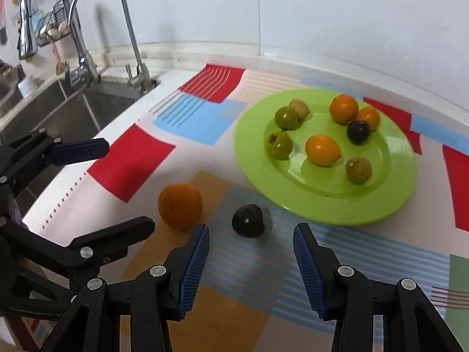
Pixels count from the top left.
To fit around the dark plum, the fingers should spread 1.0 inches.
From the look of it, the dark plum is 6.8 inches from the camera.
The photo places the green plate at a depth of 7.4 inches.
